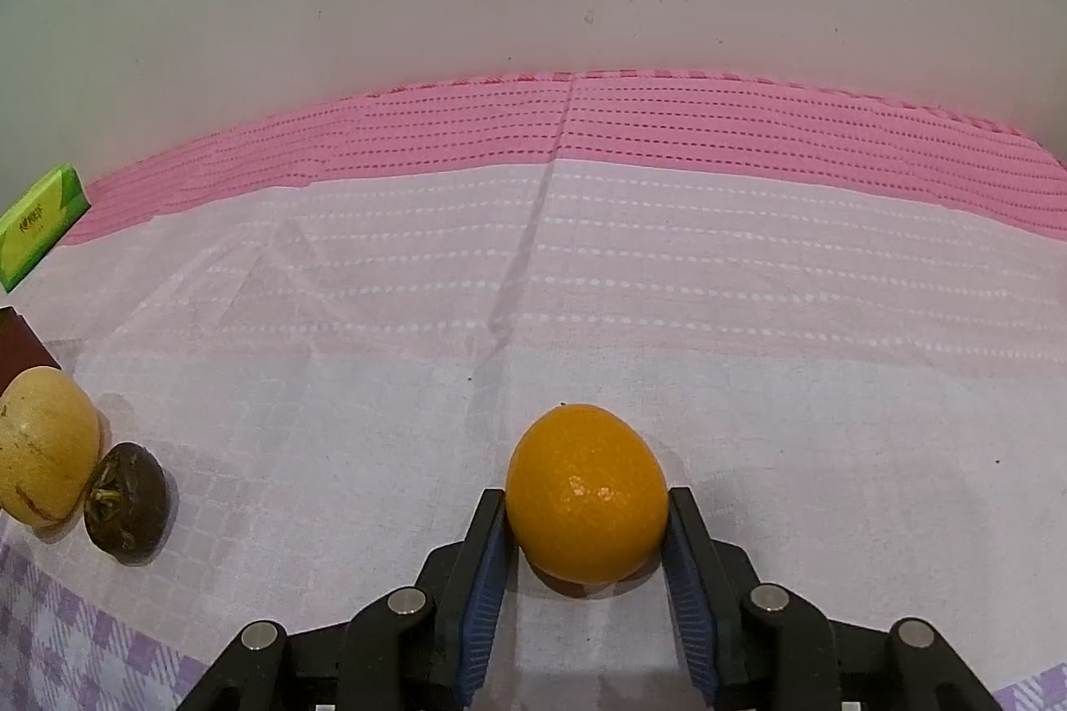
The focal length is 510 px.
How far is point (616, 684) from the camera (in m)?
0.095
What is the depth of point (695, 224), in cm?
20.1
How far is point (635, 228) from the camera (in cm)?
19.9
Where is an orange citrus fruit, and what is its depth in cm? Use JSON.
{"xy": [585, 491], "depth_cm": 9.7}
